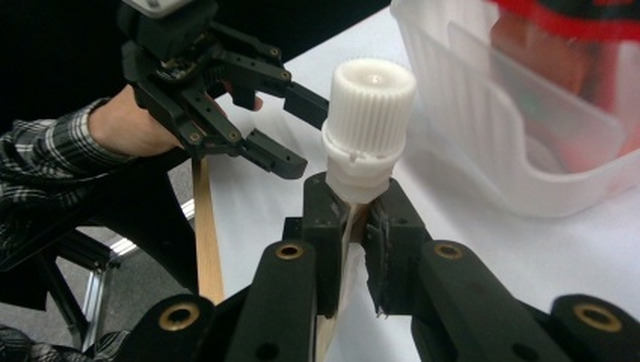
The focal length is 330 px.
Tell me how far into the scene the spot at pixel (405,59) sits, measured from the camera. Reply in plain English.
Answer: Relative to the camera, the spot at pixel (405,59) sits at a depth of 31.4 centimetres.
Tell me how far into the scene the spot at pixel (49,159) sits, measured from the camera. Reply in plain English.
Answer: Relative to the camera, the spot at pixel (49,159) sits at a depth of 27.2 centimetres.
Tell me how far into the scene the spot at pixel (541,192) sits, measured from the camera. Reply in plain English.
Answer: Relative to the camera, the spot at pixel (541,192) sits at a depth of 15.3 centimetres.
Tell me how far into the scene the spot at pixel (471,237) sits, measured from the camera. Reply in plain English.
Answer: Relative to the camera, the spot at pixel (471,237) sits at a depth of 19.0 centimetres.
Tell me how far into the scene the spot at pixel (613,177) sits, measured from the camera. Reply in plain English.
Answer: Relative to the camera, the spot at pixel (613,177) sits at a depth of 14.7 centimetres.
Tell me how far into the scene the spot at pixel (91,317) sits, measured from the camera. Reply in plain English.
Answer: Relative to the camera, the spot at pixel (91,317) sits at a depth of 120.1 centimetres.
